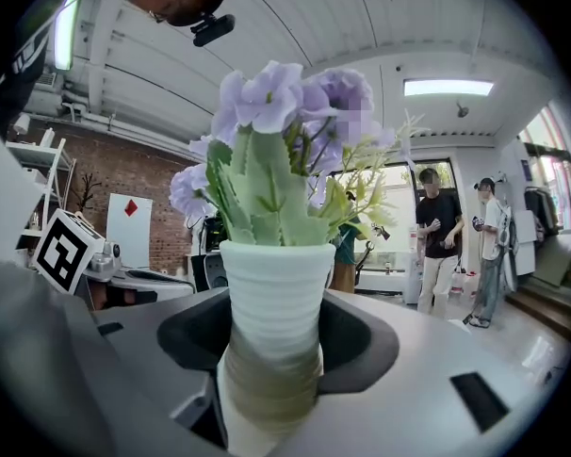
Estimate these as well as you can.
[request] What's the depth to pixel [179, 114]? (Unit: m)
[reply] 1.48
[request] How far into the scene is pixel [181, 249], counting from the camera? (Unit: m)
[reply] 2.21
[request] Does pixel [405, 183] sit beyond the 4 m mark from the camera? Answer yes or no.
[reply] No
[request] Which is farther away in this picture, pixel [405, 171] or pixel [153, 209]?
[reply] pixel [405, 171]
